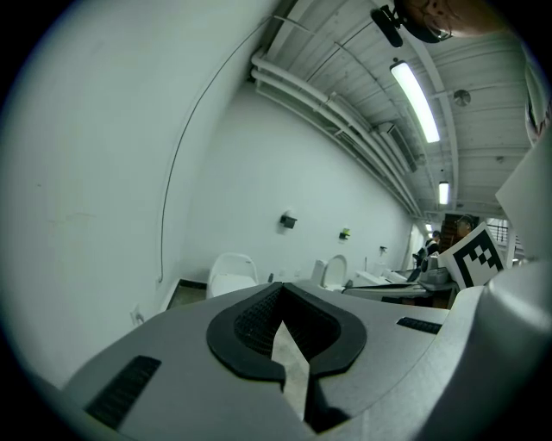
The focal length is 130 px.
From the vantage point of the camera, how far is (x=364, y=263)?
2582mm

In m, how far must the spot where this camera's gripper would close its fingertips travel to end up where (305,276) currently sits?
2.015

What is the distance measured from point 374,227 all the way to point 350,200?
1.156 m

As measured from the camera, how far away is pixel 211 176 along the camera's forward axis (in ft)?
4.046

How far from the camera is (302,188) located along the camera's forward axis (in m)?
1.677

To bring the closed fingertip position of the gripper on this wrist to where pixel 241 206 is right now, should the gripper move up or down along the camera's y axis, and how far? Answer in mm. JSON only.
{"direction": "up", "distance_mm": 189}

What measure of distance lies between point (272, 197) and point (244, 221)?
42.9cm

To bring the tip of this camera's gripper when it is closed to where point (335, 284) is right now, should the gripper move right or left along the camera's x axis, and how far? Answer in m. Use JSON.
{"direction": "right", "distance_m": 0.729}

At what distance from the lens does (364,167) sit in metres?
2.192

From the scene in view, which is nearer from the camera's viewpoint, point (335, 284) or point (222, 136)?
point (222, 136)

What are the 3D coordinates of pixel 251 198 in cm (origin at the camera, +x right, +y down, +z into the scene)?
(-31.2, -22.5, 143.3)

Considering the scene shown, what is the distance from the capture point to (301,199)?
1692 mm

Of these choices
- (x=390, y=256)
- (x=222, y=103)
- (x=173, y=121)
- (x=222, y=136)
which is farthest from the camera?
(x=390, y=256)

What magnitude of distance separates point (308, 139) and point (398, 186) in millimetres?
2388

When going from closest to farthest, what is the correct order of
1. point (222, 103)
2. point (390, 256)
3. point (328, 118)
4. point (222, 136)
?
point (222, 103), point (222, 136), point (328, 118), point (390, 256)

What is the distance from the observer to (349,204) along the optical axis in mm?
2097

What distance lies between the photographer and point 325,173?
180.6 centimetres

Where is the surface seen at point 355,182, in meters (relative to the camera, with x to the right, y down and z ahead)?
(1.377, -0.658, 2.112)

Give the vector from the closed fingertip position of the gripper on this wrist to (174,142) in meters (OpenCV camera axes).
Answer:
(-0.556, -0.454, 0.408)

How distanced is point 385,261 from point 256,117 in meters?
4.621

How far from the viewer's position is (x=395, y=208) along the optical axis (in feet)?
9.858

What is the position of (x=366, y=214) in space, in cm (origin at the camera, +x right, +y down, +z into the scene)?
(174.7, -9.1, 234.6)

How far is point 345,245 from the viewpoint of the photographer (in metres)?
2.186

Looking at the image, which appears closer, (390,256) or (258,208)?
(258,208)

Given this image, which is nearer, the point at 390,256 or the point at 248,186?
the point at 248,186

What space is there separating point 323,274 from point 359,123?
2064mm

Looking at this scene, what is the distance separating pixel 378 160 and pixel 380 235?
1885 mm
